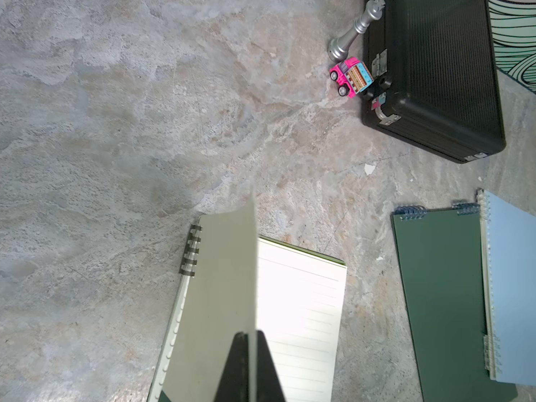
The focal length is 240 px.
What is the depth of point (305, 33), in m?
0.33
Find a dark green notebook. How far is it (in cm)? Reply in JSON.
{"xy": [436, 236], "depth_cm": 35.0}
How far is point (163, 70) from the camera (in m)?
0.26
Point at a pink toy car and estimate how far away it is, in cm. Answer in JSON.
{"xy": [350, 74], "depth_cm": 31.1}
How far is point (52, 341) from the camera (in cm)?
18.8
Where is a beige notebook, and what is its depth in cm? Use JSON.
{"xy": [288, 290], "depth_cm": 26.1}
